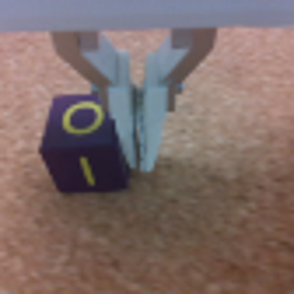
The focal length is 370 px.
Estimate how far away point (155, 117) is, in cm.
15.9
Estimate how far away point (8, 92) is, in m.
0.236
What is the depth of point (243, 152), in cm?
19.2
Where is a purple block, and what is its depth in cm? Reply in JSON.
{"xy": [82, 152], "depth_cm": 16.8}
